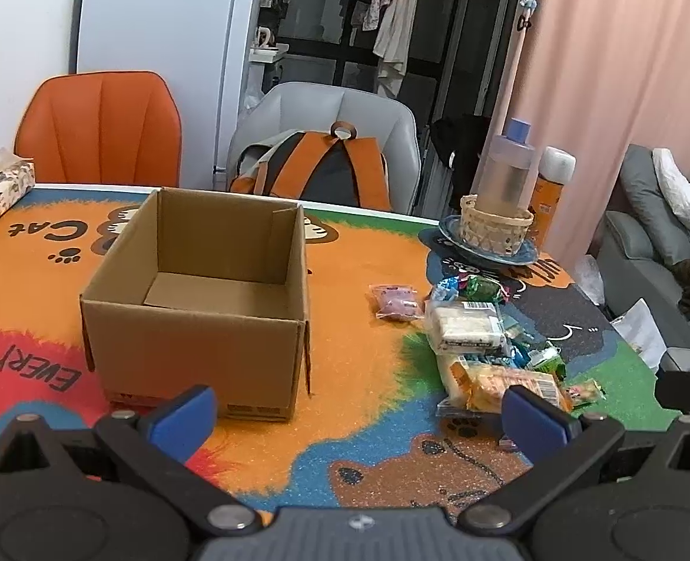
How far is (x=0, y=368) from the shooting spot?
0.298m

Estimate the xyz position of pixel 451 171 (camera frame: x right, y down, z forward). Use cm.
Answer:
(49.5, -51.3, 197.5)

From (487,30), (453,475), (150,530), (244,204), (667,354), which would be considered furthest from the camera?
(487,30)

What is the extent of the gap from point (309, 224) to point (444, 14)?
3.207 m

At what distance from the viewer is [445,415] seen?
348 mm

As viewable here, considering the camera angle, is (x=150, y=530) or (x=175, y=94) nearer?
(x=150, y=530)

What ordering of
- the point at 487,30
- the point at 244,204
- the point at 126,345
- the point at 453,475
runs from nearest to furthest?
the point at 126,345, the point at 453,475, the point at 244,204, the point at 487,30

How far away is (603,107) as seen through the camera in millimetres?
1706

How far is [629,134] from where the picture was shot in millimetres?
1813

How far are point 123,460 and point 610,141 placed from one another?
2319mm

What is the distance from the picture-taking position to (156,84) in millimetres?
1061

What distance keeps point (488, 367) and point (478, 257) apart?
0.316m

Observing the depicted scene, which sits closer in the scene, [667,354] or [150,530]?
[150,530]

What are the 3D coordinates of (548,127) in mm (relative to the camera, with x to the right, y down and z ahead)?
(901, -685, 1723)

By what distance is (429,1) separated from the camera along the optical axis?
9.582 ft

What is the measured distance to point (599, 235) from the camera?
2.078 m

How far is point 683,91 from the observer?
1.702 metres

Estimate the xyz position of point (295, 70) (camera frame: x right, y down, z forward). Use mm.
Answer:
(-399, -1640, 3146)

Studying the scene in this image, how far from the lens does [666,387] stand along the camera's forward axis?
0.166m

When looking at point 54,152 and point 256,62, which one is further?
point 256,62

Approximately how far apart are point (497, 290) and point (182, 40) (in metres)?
1.100

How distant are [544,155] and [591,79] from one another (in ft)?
4.805

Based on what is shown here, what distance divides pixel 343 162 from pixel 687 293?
1.592 meters
